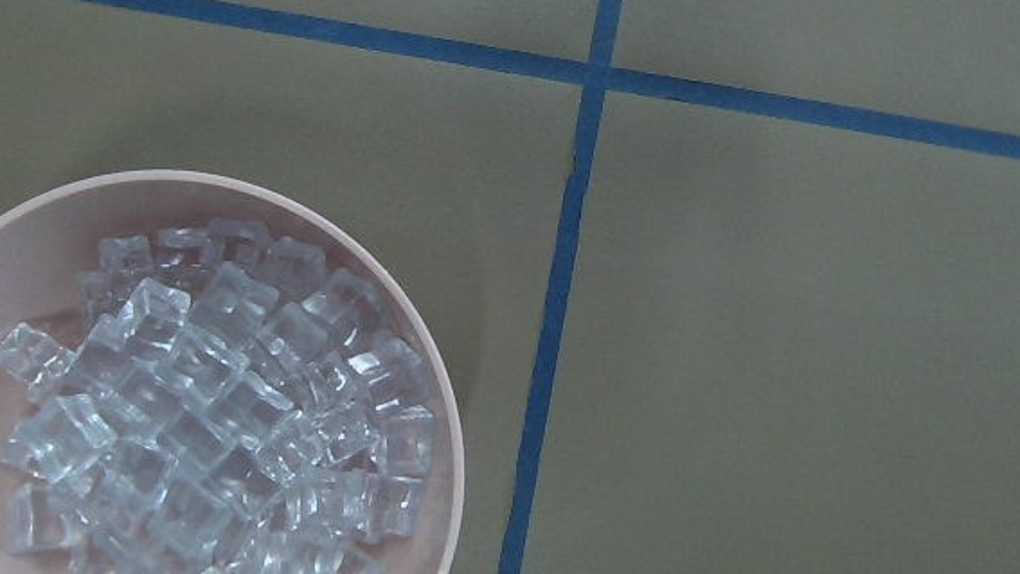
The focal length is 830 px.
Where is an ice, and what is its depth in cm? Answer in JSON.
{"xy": [31, 357], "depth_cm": 32.6}
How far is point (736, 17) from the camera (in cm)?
36.8
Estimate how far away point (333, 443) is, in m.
0.321
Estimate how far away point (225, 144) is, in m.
0.372
